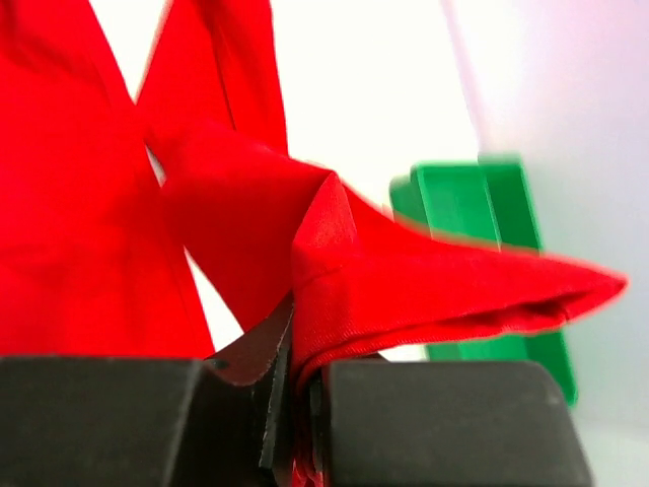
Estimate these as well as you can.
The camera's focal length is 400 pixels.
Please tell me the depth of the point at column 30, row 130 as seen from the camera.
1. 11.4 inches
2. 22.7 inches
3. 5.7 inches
1

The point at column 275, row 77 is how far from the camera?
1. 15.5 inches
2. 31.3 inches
1

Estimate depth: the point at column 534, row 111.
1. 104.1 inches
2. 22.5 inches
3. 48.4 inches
2

